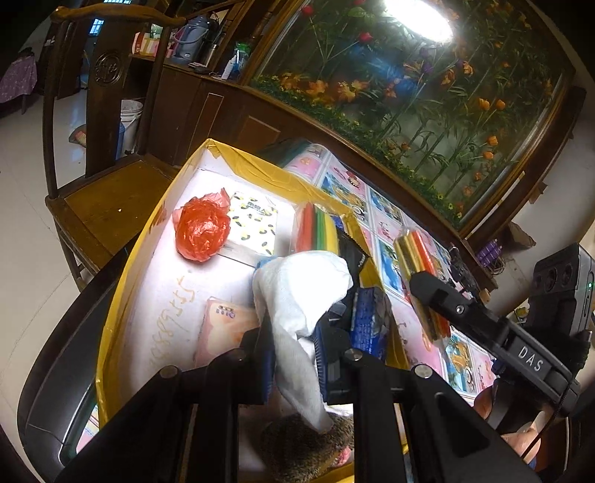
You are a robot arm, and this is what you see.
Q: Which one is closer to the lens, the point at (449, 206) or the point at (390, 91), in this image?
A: the point at (390, 91)
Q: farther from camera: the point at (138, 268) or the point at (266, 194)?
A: the point at (266, 194)
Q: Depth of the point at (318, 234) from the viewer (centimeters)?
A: 19.5 cm
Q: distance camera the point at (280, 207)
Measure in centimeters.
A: 29.8 cm
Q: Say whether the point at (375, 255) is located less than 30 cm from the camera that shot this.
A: no
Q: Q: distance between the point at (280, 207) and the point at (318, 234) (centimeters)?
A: 11.8 cm
